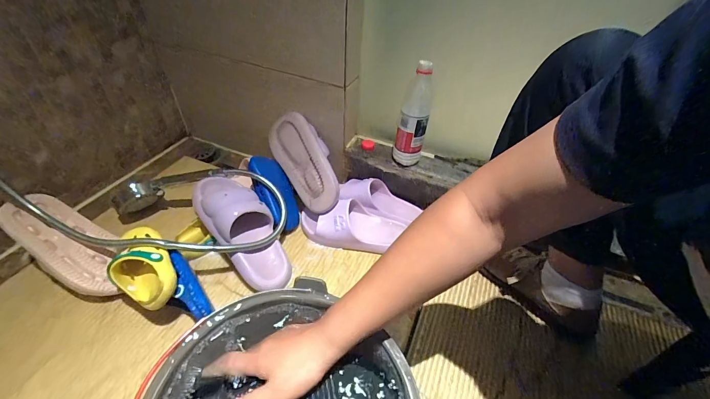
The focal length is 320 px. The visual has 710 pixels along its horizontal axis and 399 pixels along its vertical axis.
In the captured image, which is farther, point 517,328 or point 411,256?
point 517,328

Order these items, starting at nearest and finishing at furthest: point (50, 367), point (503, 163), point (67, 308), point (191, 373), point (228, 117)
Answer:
1. point (503, 163)
2. point (191, 373)
3. point (50, 367)
4. point (67, 308)
5. point (228, 117)

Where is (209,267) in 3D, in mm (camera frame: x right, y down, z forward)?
(-289, 136, 648)

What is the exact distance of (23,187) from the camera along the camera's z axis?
652mm

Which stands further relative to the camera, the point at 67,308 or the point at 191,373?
the point at 67,308

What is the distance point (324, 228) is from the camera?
2.218 feet

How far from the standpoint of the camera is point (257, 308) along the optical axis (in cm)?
41.4

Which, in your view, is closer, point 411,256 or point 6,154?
point 411,256

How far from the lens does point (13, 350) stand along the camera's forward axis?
1.663 ft

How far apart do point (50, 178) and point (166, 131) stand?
28.3 centimetres

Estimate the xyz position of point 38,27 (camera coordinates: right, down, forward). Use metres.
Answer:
(-0.574, -0.311, 0.589)

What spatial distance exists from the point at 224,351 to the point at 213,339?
0.067 feet

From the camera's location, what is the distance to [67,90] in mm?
667

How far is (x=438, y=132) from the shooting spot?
71.2cm

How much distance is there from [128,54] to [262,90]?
309 mm

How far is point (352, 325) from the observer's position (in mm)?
330

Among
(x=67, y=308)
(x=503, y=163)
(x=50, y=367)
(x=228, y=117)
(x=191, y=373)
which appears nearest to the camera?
(x=503, y=163)

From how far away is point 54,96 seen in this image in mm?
653

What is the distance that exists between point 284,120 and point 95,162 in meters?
0.451

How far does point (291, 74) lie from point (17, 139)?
1.769 feet

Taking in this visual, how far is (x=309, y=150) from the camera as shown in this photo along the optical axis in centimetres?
70.9

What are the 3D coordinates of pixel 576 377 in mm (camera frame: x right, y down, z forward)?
(349, 280, 511)

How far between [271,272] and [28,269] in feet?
1.491
